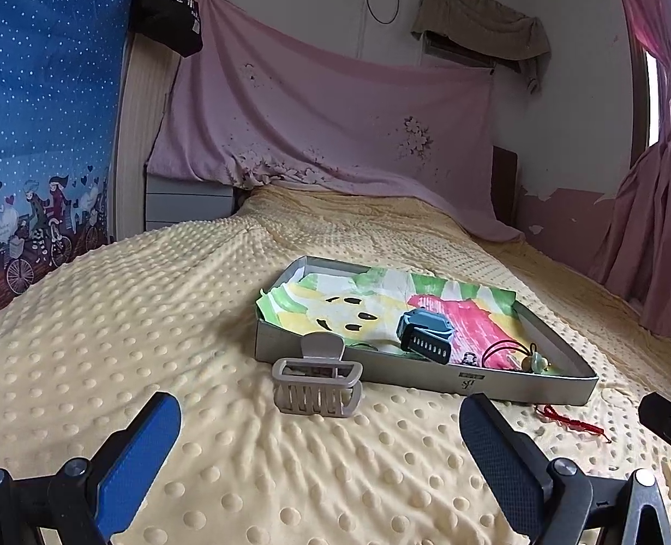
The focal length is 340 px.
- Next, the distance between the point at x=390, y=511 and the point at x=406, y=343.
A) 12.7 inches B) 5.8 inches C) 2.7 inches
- B) 5.8 inches
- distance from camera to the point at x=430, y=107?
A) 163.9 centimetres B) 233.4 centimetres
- A) 163.9 centimetres
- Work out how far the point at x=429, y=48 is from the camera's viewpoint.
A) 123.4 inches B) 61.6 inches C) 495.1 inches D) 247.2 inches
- B) 61.6 inches
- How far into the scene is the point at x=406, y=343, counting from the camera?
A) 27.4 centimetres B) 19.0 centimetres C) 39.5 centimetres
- A) 27.4 centimetres
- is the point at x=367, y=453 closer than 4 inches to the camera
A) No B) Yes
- A) No
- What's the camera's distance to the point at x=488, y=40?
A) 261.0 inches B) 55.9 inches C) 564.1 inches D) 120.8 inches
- B) 55.9 inches
